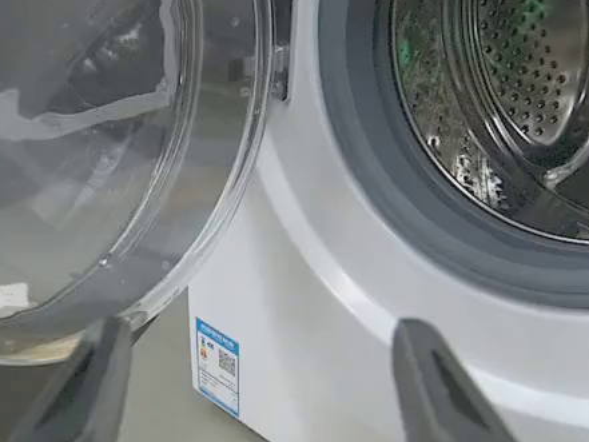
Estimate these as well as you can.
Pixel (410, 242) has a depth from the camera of 0.519 meters.
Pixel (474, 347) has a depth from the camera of 0.502 meters.
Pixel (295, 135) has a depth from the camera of 0.555 meters.
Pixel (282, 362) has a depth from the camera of 0.634 meters.
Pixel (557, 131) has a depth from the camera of 0.796 meters.
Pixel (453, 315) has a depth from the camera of 0.508 meters.
